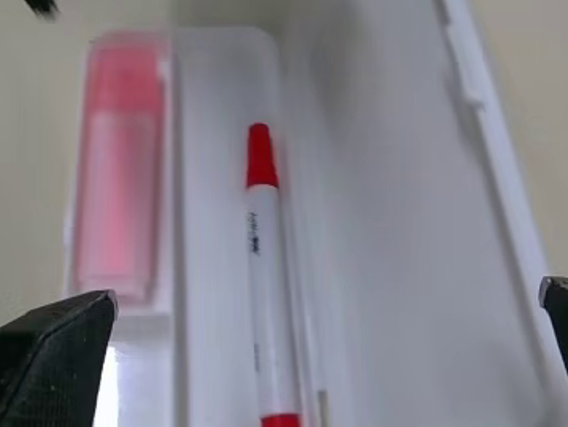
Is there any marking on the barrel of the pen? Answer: Yes, there is small dark lettering printed along its white barrel.
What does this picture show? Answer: A white marker with a red cap lies in an open white case, next to a blurry pink object, with black gripper fingers at the edges.
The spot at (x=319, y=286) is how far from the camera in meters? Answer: roughly 0.228 m
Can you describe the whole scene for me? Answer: An open white plastic case rests on a pale beige surface, and a white marker with a red cap and red end lies inside it. To the left is a blurry, pink, somewhat see-through object. Dark gripper fingers poke in from the left and right edges.
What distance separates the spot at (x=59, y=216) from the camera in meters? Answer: roughly 0.248 m
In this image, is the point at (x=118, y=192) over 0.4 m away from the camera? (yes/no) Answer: no
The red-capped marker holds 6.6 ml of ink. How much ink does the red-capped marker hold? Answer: 6.6 ml
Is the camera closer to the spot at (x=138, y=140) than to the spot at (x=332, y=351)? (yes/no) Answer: no
